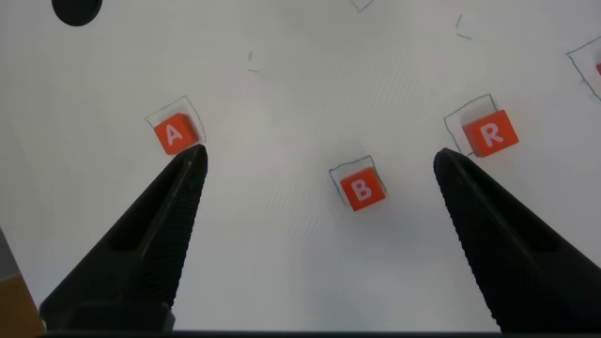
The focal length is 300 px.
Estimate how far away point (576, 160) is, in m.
0.247
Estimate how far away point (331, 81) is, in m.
0.273
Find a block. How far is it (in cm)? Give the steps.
Pixel: (489, 131)
Endpoints: (483, 118), (498, 150)
Size in the image = sqrt((498 - 483)^2 + (150 - 118)^2) = 35 px
Real size ≈ 2.9 cm
Depth = focal length * real size / size in the image = 300 * 2.9 / 35 = 24.9 cm
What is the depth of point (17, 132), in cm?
32.7
